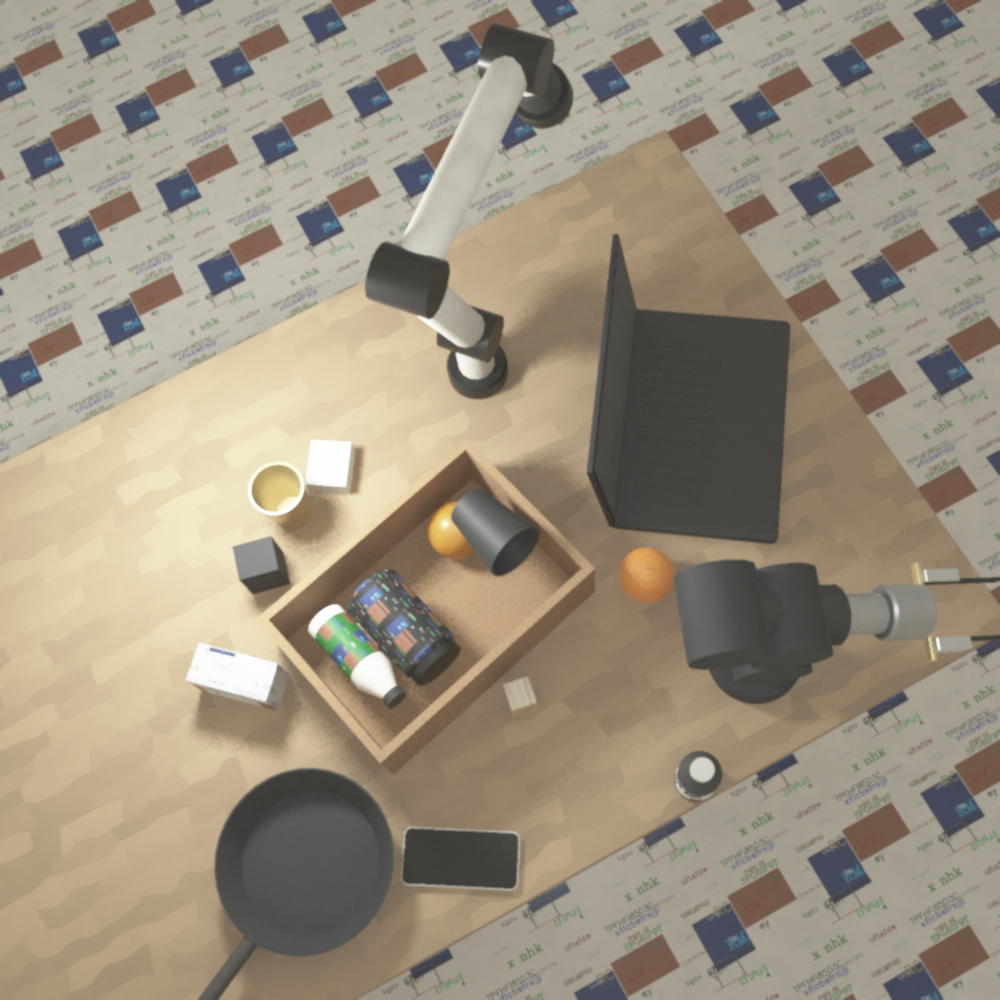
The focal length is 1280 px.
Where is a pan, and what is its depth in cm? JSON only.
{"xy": [300, 866], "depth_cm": 172.2}
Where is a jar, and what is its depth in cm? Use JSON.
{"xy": [403, 627], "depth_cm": 169.6}
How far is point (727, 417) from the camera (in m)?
1.886
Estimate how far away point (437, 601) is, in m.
1.832
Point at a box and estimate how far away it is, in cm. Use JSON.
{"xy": [238, 676], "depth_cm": 174.3}
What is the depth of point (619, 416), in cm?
183.8
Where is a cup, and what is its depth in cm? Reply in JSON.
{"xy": [280, 494], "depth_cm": 188.2}
